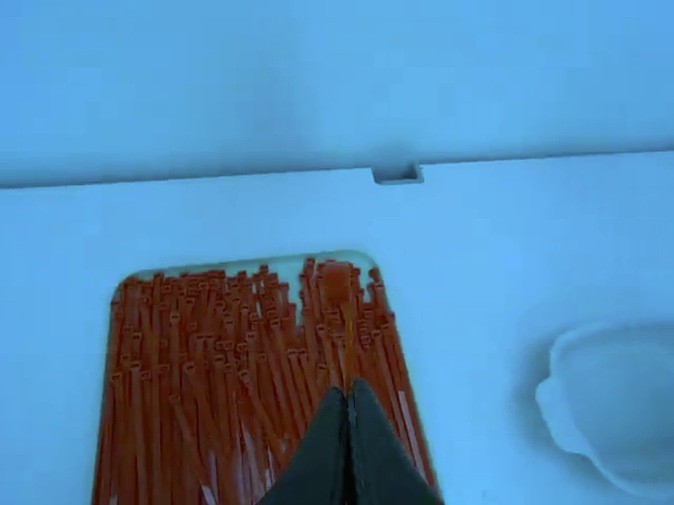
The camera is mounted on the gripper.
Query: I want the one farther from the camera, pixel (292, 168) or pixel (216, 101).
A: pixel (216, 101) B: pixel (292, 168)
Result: B
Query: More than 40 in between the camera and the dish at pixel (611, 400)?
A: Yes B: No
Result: B
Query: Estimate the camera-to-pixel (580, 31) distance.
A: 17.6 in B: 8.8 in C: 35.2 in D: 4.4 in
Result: A
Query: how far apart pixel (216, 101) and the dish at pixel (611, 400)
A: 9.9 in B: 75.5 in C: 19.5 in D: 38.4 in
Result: C
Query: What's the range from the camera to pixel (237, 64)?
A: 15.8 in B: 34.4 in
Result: A
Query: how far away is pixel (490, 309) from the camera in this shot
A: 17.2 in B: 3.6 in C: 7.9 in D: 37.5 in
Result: A
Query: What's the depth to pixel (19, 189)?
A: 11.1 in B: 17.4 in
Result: B
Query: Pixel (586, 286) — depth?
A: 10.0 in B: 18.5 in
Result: B
